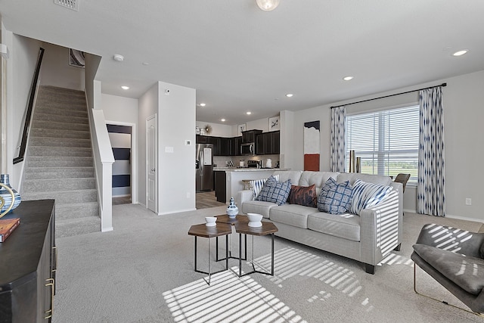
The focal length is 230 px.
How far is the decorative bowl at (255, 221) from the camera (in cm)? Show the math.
Edge pixels: (247, 216), (262, 216)
True size ≈ 15.6 cm
Size in pixels = 262 - 247 = 15 px
Depth = focal length × true size / size in pixels = 230 × 15.6 / 15 = 239.2 cm
